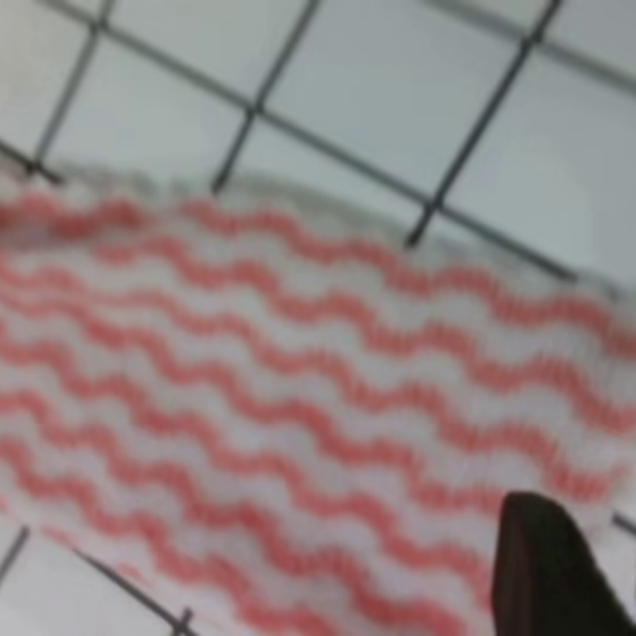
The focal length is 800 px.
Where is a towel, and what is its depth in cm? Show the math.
Position in the image: (260, 384)
Edges: (183, 581), (281, 212)
Apparent size = sqrt((281 - 183)^2 + (581 - 212)^2) = 382 px
Physical size: about 9.4 cm
Depth = focal length * physical size / apparent size = 800 * 9.4 / 382 = 19.7 cm
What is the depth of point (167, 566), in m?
0.203
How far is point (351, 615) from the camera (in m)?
0.190
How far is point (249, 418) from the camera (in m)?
0.194
